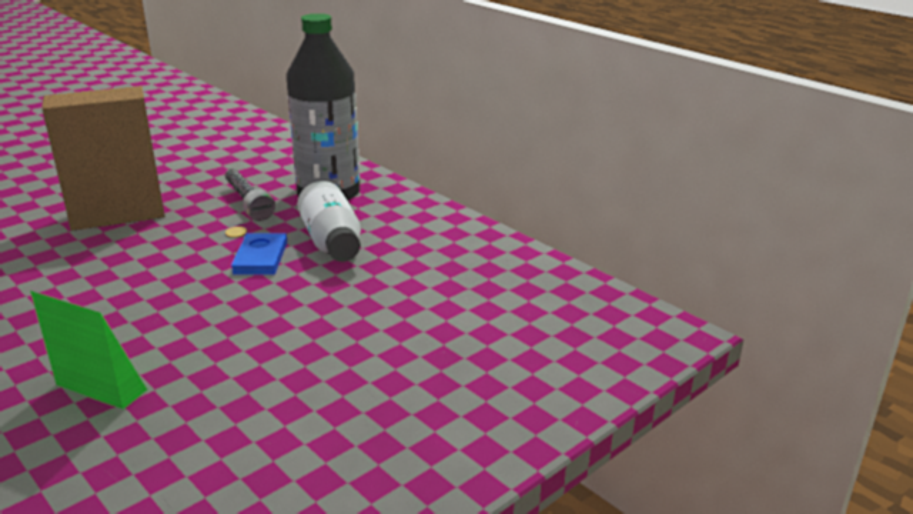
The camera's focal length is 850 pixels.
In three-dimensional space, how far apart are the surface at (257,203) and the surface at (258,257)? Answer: 9.6 cm
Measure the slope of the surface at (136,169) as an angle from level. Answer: 90 degrees
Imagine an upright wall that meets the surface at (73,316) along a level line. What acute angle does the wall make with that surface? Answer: 0 degrees
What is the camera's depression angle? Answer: 29 degrees
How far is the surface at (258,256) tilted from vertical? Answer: 89 degrees
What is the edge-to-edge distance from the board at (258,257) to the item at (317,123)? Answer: 9.0 cm
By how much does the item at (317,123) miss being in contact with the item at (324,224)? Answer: 4.2 cm
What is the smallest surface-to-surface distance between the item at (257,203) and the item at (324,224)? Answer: 3.4 cm
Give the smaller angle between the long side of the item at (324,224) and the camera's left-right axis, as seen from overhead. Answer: 70 degrees
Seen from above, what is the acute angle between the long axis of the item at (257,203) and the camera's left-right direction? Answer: 59 degrees
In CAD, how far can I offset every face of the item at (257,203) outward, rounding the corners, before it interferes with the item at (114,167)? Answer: 6.9 cm
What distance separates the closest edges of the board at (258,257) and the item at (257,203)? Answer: 3.9 cm
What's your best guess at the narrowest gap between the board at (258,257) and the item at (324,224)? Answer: 2.0 cm
